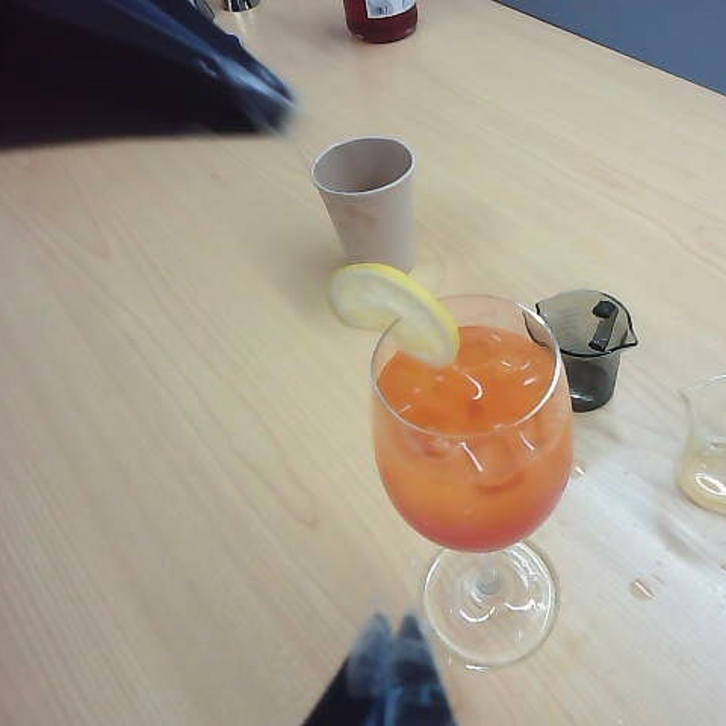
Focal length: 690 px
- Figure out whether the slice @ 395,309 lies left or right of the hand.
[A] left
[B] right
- A
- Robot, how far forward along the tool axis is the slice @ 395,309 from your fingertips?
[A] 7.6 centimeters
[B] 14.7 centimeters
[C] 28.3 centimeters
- B
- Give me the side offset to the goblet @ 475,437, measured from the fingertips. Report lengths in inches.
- right 0.4 inches
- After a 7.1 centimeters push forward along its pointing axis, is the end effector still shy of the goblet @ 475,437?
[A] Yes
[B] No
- A
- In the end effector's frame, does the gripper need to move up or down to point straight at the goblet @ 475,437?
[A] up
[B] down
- B
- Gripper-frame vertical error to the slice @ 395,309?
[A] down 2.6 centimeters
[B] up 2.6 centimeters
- A
